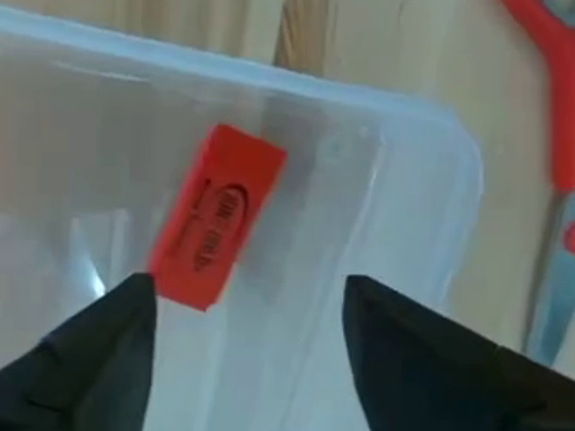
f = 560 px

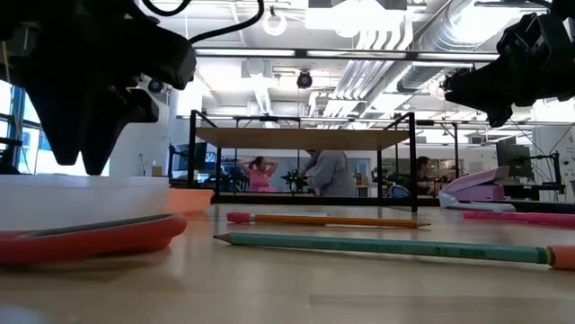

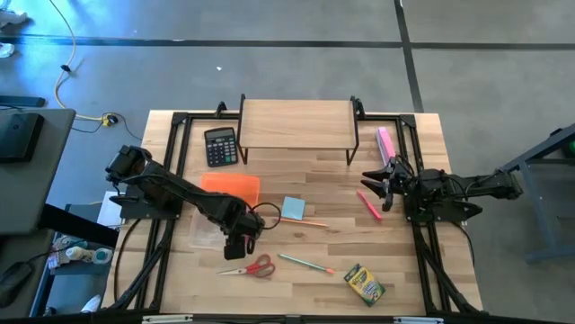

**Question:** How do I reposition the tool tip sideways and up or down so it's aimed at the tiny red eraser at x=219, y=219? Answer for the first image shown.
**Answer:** left: 0.8 centimeters / up: 0.3 centimeters

